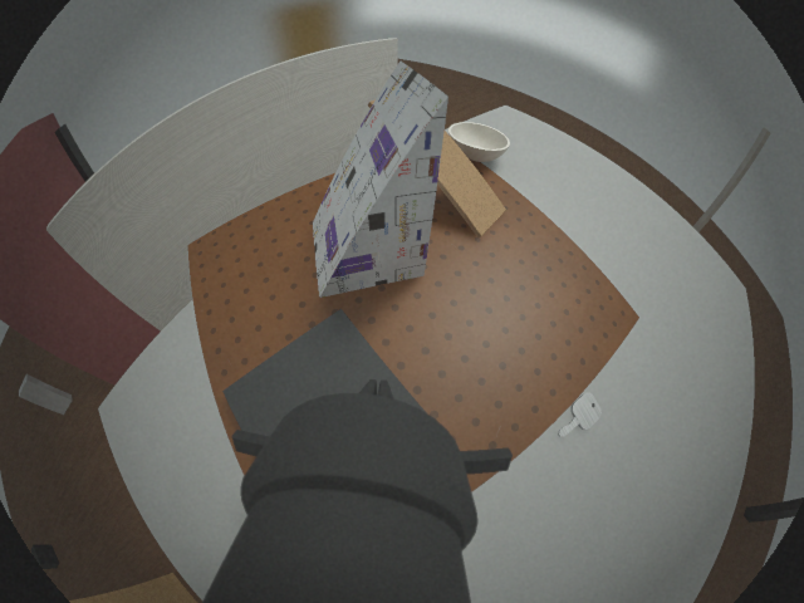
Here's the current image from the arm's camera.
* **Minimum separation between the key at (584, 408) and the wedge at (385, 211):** 6.6 in
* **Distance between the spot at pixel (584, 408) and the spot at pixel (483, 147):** 13.9 in
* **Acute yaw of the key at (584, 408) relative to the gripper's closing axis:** 28 deg
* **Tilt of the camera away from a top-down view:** 29 deg
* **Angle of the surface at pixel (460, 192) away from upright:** 57 deg
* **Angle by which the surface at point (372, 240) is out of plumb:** 0 deg
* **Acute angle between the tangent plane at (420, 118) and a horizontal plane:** 59 deg
